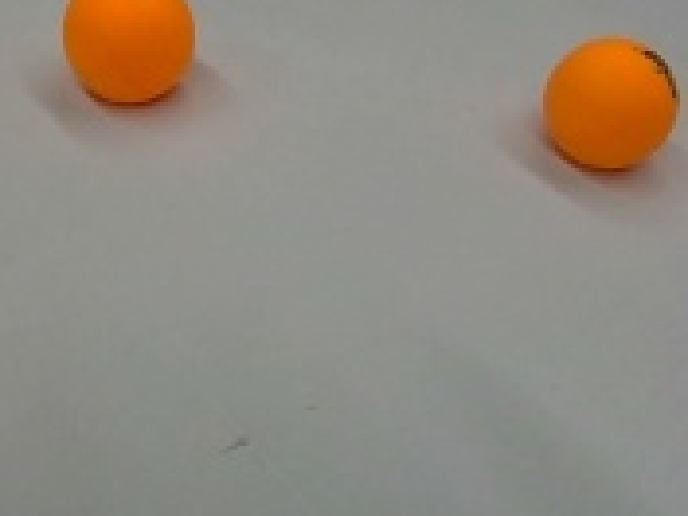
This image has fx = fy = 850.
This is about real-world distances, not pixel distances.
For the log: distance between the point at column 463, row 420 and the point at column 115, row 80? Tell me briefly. Best guess: 13.8 cm.
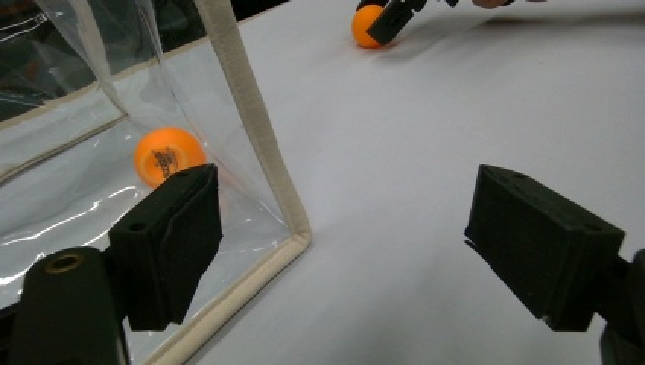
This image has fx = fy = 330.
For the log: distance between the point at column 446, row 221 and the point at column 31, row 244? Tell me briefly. Best guess: 23.5 cm.
